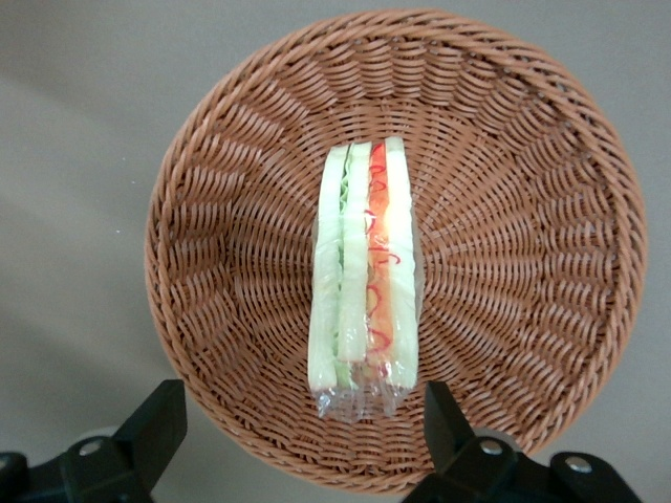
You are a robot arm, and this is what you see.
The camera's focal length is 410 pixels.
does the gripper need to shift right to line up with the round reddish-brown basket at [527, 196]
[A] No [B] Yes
[B] Yes
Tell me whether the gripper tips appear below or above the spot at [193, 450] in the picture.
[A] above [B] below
[A] above
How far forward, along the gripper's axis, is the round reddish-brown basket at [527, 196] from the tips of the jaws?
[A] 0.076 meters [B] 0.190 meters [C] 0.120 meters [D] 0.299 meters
[C] 0.120 meters
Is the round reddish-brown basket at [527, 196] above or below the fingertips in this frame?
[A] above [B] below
[A] above
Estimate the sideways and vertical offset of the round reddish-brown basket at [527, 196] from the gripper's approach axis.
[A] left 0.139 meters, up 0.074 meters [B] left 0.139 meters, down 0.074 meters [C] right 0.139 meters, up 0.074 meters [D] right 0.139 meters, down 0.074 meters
[C] right 0.139 meters, up 0.074 meters
